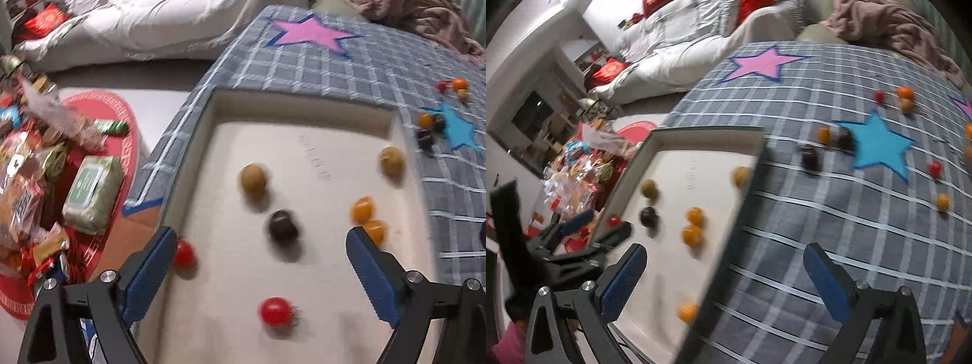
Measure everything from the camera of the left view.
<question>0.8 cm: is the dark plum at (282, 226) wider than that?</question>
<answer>Yes</answer>
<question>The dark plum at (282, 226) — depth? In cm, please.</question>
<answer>15.9 cm</answer>
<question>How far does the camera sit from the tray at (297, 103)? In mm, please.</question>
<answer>242 mm</answer>
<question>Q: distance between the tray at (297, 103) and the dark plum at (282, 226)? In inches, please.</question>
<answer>5.5 in</answer>
